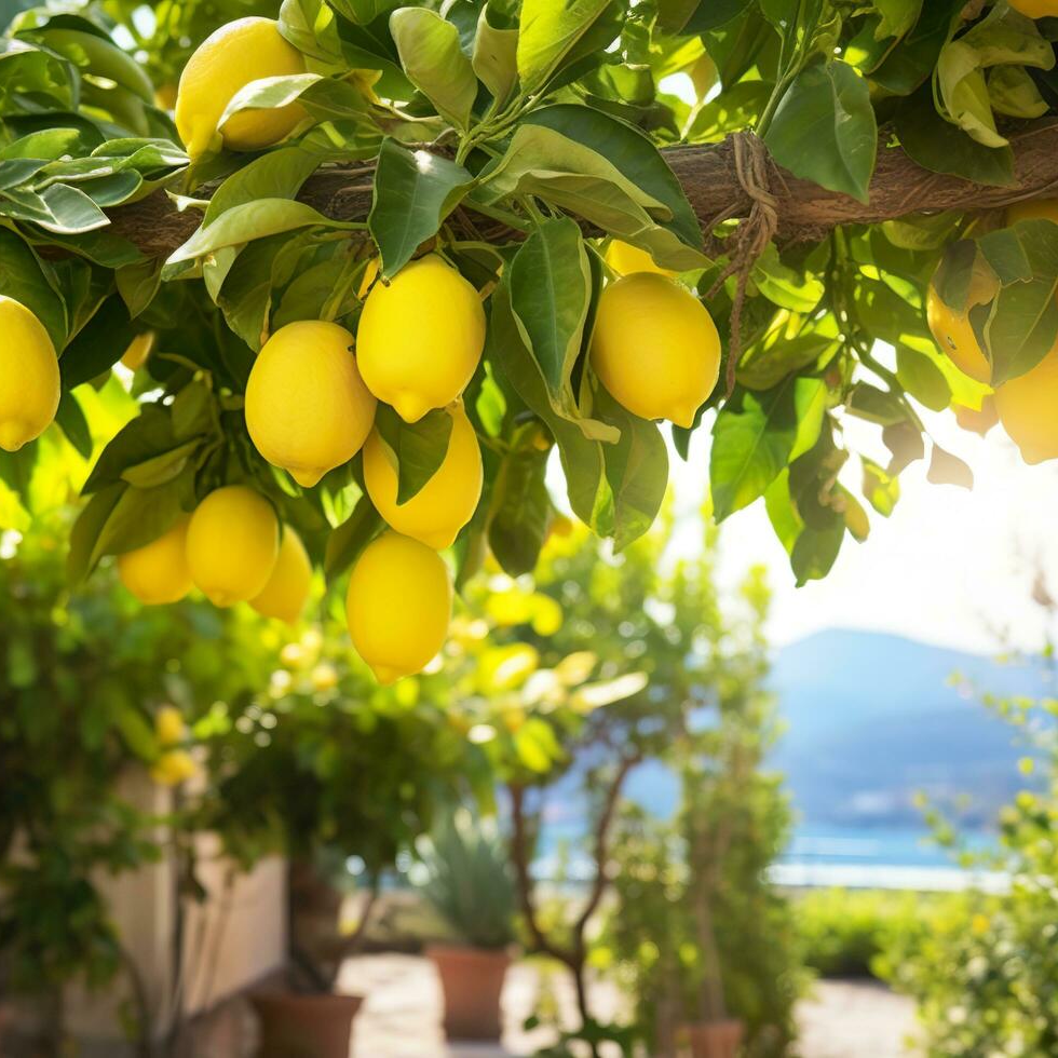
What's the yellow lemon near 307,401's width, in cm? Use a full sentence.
Width-wise, the yellow lemon near 307,401 comes in at 6.8 centimetres.

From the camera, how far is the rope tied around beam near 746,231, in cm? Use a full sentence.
In this image, the depth of the rope tied around beam near 746,231 is roughly 107.6 centimetres.

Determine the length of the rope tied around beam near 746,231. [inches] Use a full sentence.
The length of the rope tied around beam near 746,231 is about 5.3 inches.

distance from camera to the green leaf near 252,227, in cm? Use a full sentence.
From the viewpoint of this photo, the green leaf near 252,227 is 104.3 centimetres away.

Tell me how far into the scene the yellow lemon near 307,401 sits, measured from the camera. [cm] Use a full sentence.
Looking through the camera, the yellow lemon near 307,401 is about 106.1 centimetres away.

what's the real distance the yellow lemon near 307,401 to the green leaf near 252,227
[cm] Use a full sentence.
The straight-line distance between the yellow lemon near 307,401 and the green leaf near 252,227 is 9.4 centimetres.

